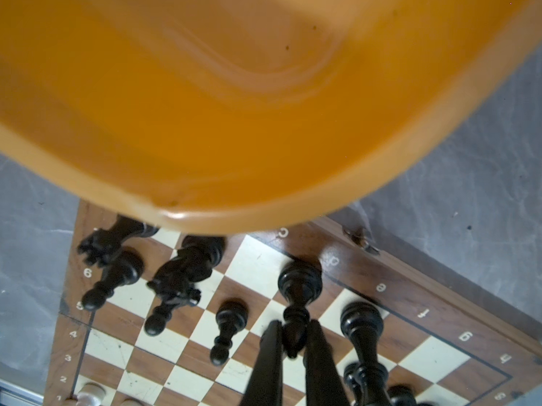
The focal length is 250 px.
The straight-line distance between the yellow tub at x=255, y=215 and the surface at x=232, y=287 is 9 cm.
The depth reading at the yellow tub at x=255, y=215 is 4 cm.
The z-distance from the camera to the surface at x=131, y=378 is 17 cm.
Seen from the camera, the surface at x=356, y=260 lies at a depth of 10 cm.
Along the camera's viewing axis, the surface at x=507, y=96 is 8 cm out.
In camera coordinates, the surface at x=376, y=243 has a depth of 12 cm.
